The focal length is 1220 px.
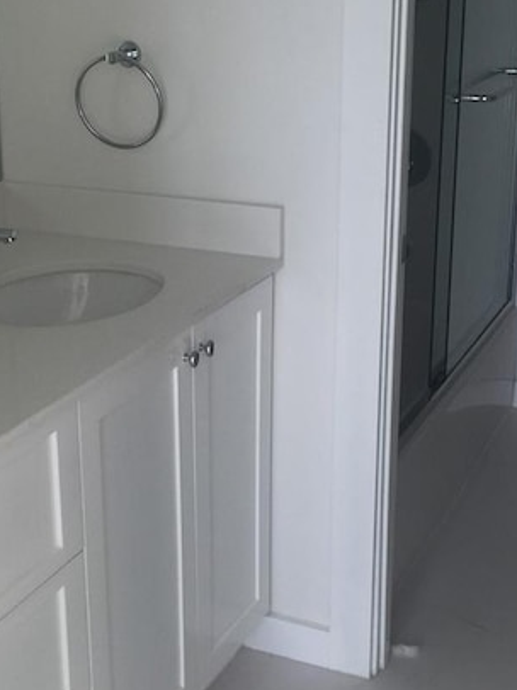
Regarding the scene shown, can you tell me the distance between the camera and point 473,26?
3.17 metres

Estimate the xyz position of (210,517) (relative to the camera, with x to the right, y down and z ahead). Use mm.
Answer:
(-88, 313, 2216)

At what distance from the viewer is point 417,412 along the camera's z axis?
117 inches

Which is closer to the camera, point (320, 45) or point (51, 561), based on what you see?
point (51, 561)

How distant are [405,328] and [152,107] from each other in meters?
0.90

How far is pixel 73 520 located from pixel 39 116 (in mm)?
994

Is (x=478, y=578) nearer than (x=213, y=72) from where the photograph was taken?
No

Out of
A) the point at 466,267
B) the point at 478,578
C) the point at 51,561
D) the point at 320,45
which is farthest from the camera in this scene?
the point at 466,267

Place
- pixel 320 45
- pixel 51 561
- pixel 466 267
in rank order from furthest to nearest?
pixel 466 267 > pixel 320 45 > pixel 51 561

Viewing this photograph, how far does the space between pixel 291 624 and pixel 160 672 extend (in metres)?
0.51

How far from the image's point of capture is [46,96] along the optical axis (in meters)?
2.41

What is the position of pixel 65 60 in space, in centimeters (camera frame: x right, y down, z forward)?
(-37, -55, 237)

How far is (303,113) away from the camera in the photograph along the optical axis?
7.29 ft

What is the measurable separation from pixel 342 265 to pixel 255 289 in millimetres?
166

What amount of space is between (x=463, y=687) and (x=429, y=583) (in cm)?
40

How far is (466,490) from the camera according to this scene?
11.0ft

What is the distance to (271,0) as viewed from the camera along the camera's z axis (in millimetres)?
2187

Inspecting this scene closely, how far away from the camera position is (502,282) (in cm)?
375

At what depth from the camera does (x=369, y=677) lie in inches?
98.3

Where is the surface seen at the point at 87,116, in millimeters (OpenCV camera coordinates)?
(-332, -444, 2377)

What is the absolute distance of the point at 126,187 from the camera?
2.40 m

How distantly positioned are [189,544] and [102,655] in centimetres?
31

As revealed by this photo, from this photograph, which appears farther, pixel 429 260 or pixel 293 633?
pixel 429 260
